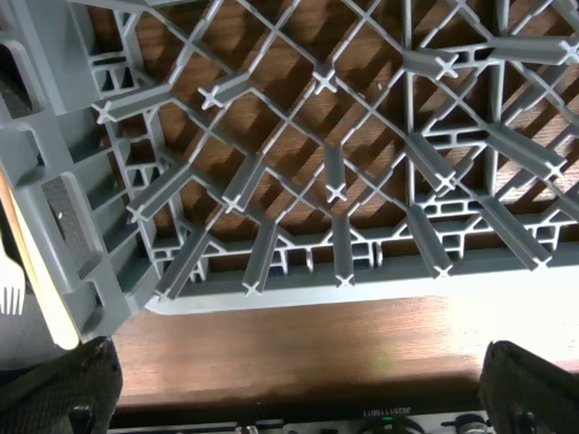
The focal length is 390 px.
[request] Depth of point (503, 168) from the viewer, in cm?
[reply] 26.8 cm
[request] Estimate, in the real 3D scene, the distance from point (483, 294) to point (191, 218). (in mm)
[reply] 249 mm
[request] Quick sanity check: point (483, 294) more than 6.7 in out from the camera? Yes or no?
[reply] Yes
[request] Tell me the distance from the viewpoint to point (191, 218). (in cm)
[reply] 31.4 cm
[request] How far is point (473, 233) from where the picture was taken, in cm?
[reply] 29.2 cm
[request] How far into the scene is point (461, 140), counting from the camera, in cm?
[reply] 25.9 cm
